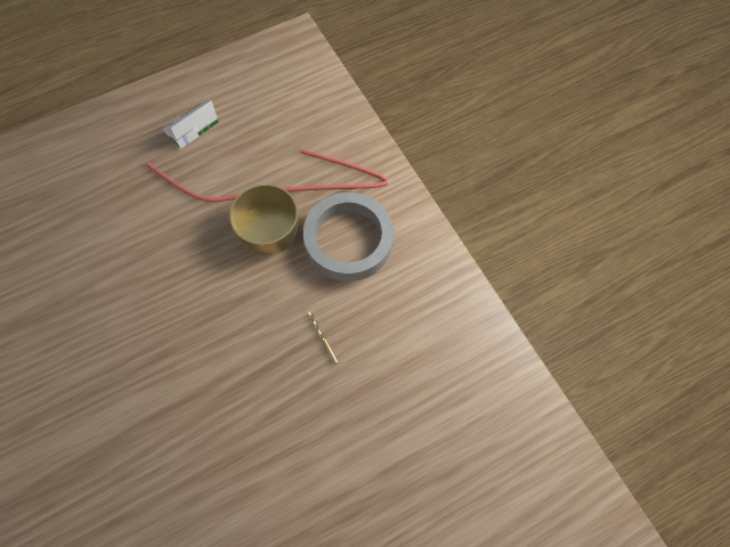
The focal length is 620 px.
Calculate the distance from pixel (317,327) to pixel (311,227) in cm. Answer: Approx. 11 centimetres.
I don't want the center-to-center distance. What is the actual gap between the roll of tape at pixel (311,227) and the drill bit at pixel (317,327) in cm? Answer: Approx. 5 centimetres.
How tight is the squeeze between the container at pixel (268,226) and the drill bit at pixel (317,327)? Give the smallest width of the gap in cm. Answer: Approx. 8 centimetres.
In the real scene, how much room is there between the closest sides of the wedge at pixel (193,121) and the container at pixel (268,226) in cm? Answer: Approx. 12 centimetres.
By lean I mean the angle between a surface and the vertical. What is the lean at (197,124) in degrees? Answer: Approx. 0 degrees.
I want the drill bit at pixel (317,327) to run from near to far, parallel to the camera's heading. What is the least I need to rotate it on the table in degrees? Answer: Approx. 29 degrees.
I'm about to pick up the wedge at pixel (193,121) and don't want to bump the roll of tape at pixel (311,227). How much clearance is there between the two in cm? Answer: Approx. 18 centimetres.
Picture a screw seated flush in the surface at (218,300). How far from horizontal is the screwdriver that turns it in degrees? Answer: Approx. 90 degrees.
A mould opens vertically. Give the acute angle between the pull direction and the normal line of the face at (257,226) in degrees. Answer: Approx. 0 degrees.
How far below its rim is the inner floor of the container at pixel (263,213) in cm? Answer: Approx. 3 centimetres.
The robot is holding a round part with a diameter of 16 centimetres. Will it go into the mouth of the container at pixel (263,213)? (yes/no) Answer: No.
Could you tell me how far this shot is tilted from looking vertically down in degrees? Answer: Approx. 23 degrees.
